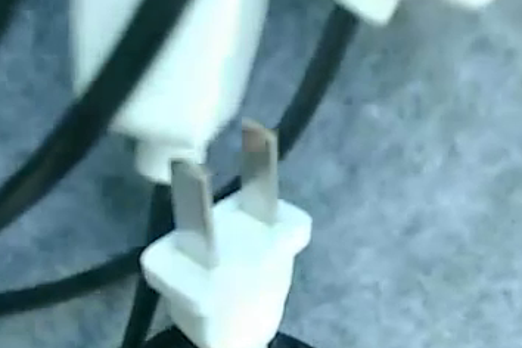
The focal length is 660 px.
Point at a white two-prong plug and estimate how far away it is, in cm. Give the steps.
Position in the image: (221, 270)
Edge pixels: (150, 246), (288, 288)
Span in pixels = √((288 - 150)² + (288 - 246)²) = 144 px
Real span ≈ 2.3 cm
Depth = focal length · real span / span in pixels = 660 · 2.3 / 144 = 10.5 cm
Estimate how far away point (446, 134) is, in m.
0.115
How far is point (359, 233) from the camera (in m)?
0.122
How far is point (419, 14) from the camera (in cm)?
10.7
